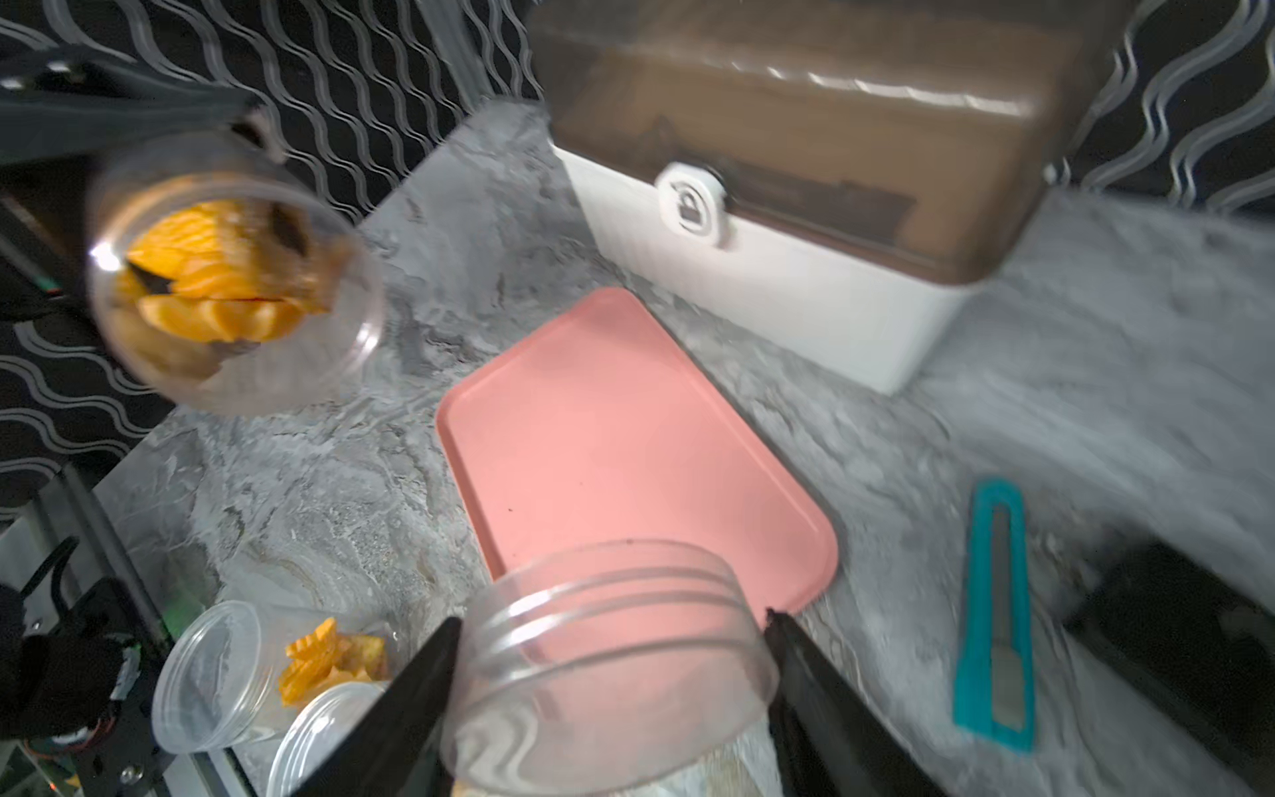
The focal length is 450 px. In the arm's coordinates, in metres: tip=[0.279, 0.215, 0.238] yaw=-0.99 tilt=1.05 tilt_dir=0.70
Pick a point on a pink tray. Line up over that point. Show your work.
Pink tray: at (595, 443)
Going straight down, the gripper lands at: (621, 644)
Offset right in the picture ≈ -0.070 m
Offset up in the picture ≈ 0.161 m
Picture right, in the arm's axes = (cos(yaw), sin(yaw)) = (cos(-0.99), sin(-0.99)) = (0.549, -0.836)
Picture up, in the arm's axes = (-sin(yaw), cos(yaw)) = (0.836, 0.549)
Move = offset right × picture right + offset up × picture up = -0.070 × (0.549, -0.836) + 0.161 × (0.836, 0.549) = (0.096, 0.147) m
Target = tip + move = (0.279, 0.215) + (0.096, 0.147) = (0.375, 0.362) m
Distance to move = √(0.096² + 0.147²) = 0.176 m
Lined up before the move (within 0.02 m)? 0.176 ≥ 0.02, so no
